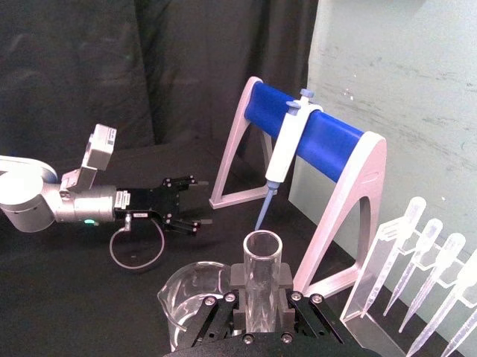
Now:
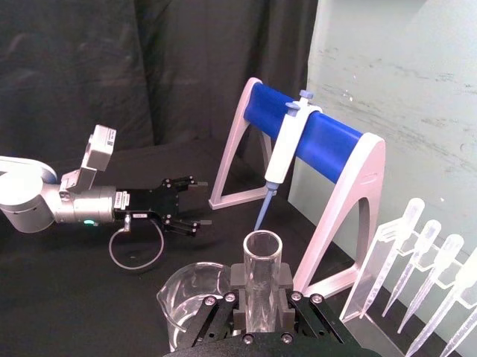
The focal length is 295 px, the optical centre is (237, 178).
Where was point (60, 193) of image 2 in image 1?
[61, 193]
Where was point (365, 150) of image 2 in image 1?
[366, 149]
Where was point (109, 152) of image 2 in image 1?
[110, 152]
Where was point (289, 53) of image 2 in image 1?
[289, 53]
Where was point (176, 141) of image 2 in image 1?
[176, 141]
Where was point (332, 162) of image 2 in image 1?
[332, 161]
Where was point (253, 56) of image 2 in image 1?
[253, 55]
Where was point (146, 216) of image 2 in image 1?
[146, 215]
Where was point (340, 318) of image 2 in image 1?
[341, 318]
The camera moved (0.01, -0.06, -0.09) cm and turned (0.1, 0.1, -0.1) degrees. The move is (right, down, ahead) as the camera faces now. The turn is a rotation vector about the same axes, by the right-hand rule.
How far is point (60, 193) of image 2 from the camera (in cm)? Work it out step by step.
In image 1: (61, 193)
Lens distortion: small
Without the rotation = (61, 193) rotated by (-0.1, -0.1, 0.1) degrees = (60, 193)
Disparity in x = 60 - 60 = 0 px, too small to triangulate
Depth by eye ≈ 40.0 cm
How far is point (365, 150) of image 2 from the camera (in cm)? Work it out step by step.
In image 1: (366, 149)
Lens distortion: small
Without the rotation = (366, 149) rotated by (-0.1, -0.1, 0.1) degrees = (365, 150)
Disparity in x = 365 - 365 = 0 px, too small to triangulate
Depth by eye ≈ 32.8 cm
